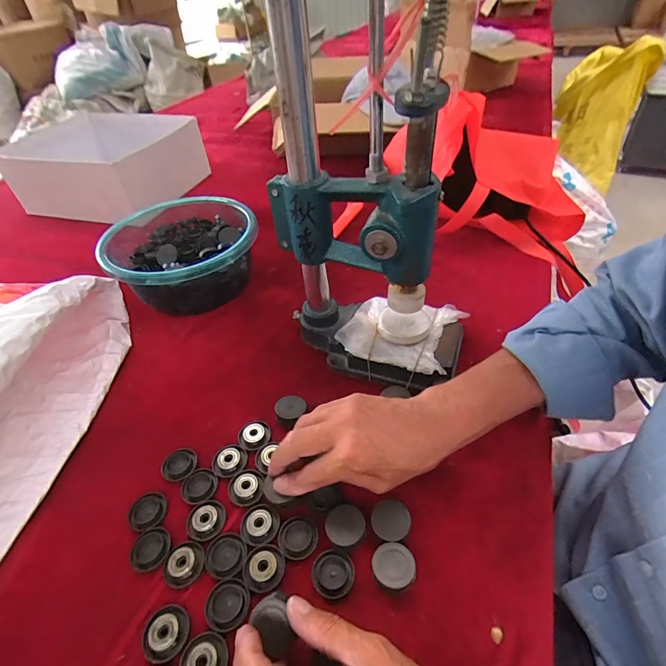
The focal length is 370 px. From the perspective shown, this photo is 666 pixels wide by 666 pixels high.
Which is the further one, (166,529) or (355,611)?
(166,529)

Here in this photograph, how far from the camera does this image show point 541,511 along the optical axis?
31.4 centimetres

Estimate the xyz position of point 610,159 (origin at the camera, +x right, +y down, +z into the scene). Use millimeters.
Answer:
(1191, -744, 1604)

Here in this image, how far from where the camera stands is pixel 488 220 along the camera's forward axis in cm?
58.1

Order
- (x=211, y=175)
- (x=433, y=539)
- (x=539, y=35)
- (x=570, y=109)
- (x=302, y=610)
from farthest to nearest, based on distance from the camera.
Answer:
(x=539, y=35) → (x=570, y=109) → (x=211, y=175) → (x=433, y=539) → (x=302, y=610)

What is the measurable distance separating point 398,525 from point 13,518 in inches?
13.13

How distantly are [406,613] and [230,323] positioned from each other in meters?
0.375

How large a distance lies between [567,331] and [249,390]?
0.328 metres

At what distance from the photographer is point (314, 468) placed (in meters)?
0.300

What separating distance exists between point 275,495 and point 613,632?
1.008ft

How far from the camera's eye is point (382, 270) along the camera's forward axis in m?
0.374

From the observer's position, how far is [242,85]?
1.582m

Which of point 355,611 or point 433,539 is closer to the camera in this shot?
point 355,611

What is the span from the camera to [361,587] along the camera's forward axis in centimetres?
28.4

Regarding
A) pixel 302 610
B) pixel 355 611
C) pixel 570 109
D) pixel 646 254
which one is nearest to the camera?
pixel 302 610

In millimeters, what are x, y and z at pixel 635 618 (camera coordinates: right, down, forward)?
(235, 222, 284)

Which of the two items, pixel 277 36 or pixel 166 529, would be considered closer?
pixel 277 36

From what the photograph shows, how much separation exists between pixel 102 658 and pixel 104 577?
0.053 metres

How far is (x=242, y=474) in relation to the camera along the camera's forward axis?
0.353 meters

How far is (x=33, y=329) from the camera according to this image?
36.6 cm

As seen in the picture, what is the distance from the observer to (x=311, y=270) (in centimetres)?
42.0

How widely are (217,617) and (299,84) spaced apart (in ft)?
1.355

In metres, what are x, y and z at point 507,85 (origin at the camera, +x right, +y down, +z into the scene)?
(0.604, -0.854, 1.304)
